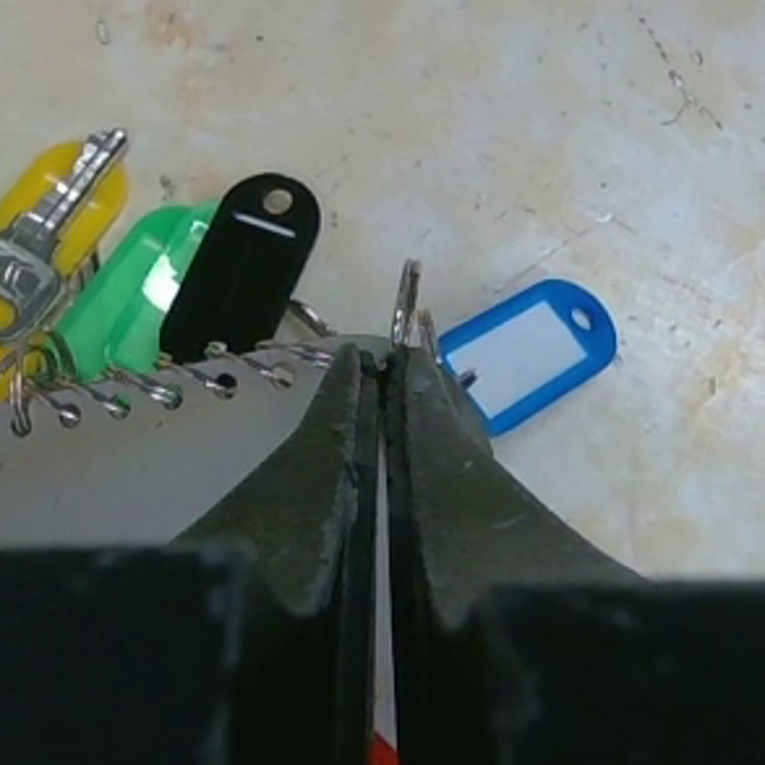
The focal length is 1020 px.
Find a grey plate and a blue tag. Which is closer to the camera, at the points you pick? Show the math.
Grey plate: at (56, 460), depth ~ 17.5 cm
Blue tag: at (523, 356), depth ~ 19.9 cm
Comparison: 17.5 < 19.9
Answer: grey plate
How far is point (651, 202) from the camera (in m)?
0.222
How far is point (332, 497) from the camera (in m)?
0.091
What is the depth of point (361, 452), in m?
0.105
